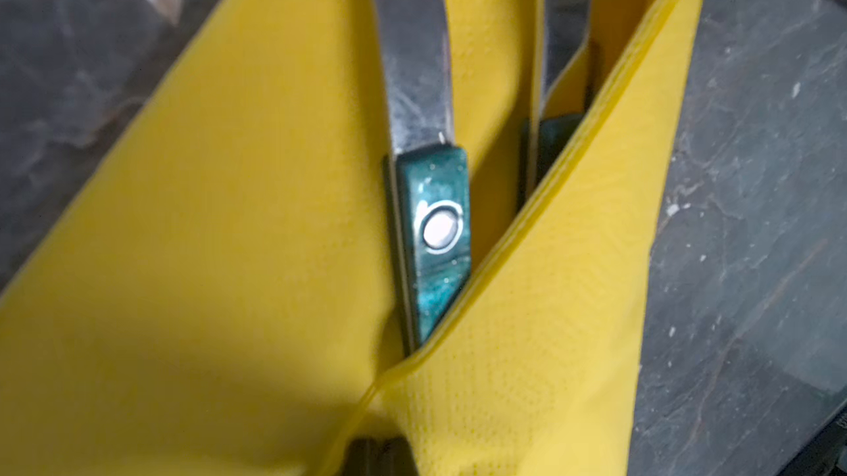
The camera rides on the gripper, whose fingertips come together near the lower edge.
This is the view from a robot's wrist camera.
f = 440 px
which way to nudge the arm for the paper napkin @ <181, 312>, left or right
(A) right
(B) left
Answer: B
